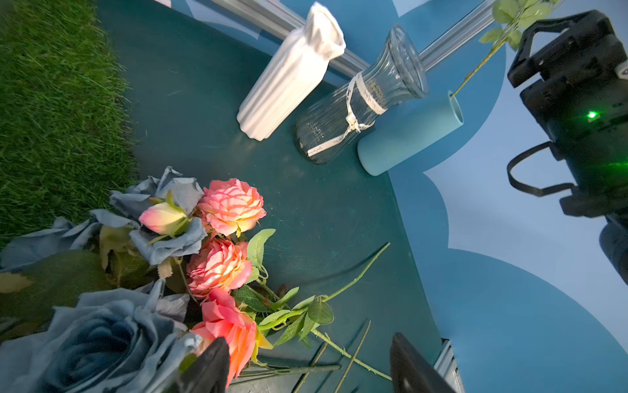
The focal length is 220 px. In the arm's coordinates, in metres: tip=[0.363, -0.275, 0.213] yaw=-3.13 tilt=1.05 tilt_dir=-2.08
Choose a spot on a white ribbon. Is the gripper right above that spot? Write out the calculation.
White ribbon: pixel (356, 126)
Spot straight below the gripper: (206, 323)
Error right in the picture ≈ 0.161 m
Error up in the picture ≈ 0.253 m
Picture right, in the arm's axes = (cos(yaw), sin(yaw)) = (cos(-3.13), sin(-3.13)) = (-1.000, -0.012)
Picture up, in the arm's axes = (-sin(yaw), cos(yaw)) = (0.012, -1.000)
Move = error right × picture right + error up × picture up = 0.161 × (-1.000, -0.012) + 0.253 × (0.012, -1.000) = (-0.158, -0.255) m
New position = tip + move = (0.363, -0.275) + (-0.158, -0.255) = (0.205, -0.530) m
Length of the move = √((-0.158)² + (-0.255)²) = 0.300 m
Lined up (within 0.02 m)? 0.300 ≥ 0.02, so no
